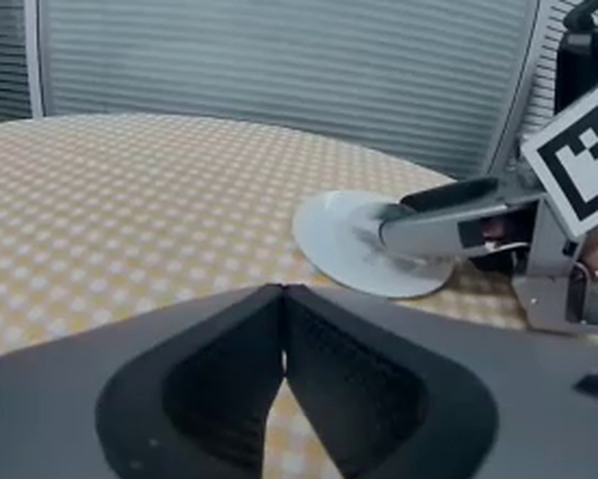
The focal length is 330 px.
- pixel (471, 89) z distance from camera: 0.606 m.
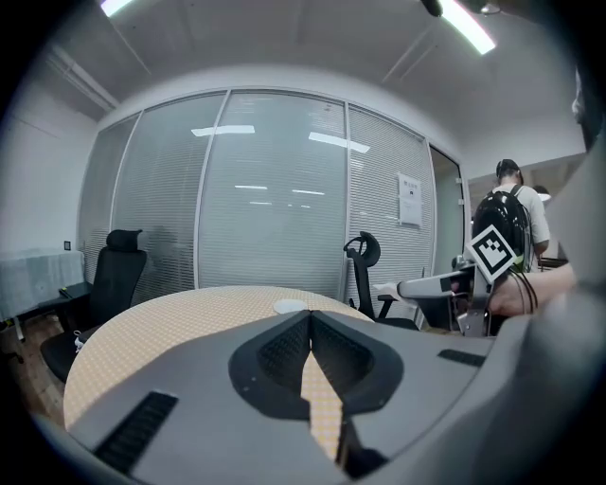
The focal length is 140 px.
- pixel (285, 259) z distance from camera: 0.990 m.
